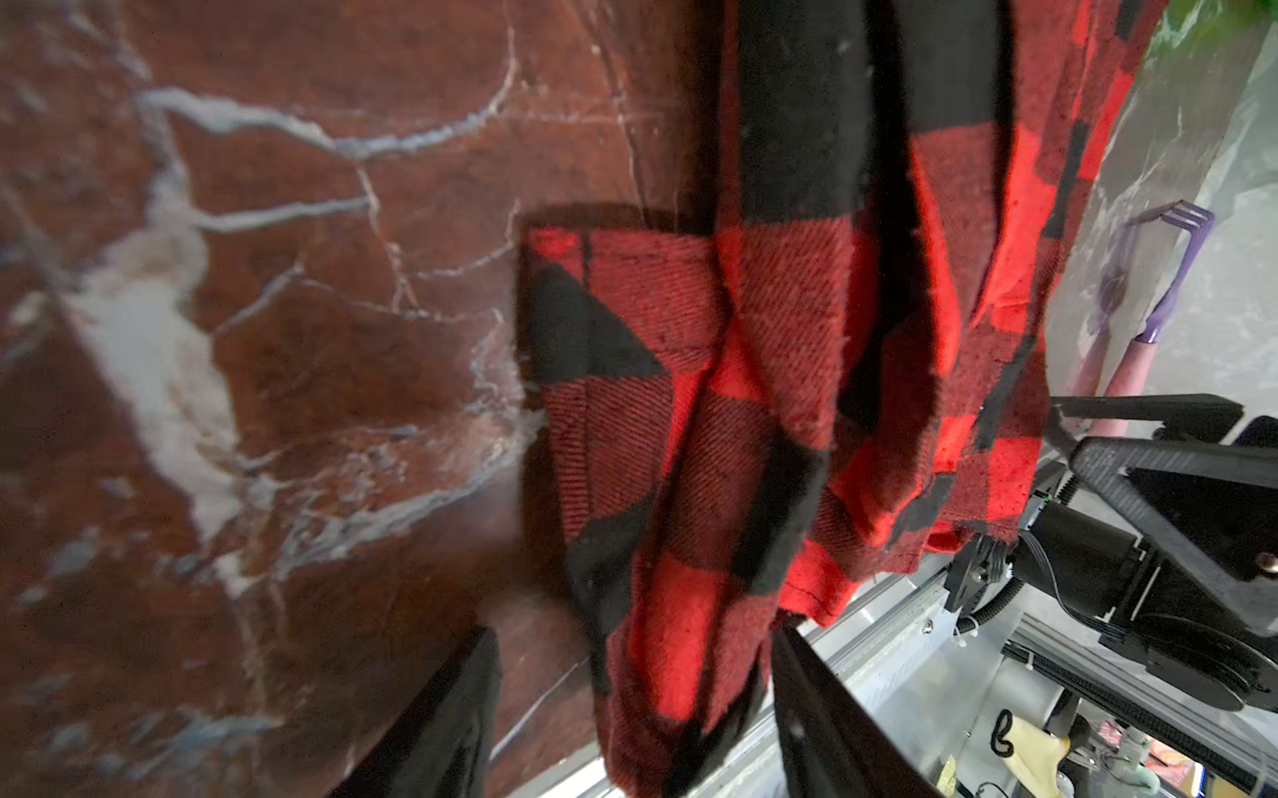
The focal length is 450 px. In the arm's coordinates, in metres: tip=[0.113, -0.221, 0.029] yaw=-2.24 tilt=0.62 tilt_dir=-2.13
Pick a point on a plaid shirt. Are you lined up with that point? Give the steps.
Plaid shirt: pixel (792, 380)
Spot straight below the gripper: (616, 634)
Gap right in the picture ~ 0.031 m
Gap up in the picture ~ 0.053 m
Picture right, in the arm's axes = (cos(yaw), sin(yaw)) = (cos(-2.24), sin(-2.24)) = (-0.620, -0.784)
Picture up, in the arm's axes = (-sin(yaw), cos(yaw)) = (0.784, -0.620)
Move = gap right * picture right + gap up * picture up = 0.031 * (-0.620, -0.784) + 0.053 * (0.784, -0.620) = (0.022, -0.057) m
Goal = tip + move = (0.113, -0.221) + (0.022, -0.057) = (0.135, -0.278) m
Length of the move = sqrt(0.022**2 + (-0.057)**2) = 0.061 m
Lined up (within 0.02 m)? 0.061 >= 0.02, so no
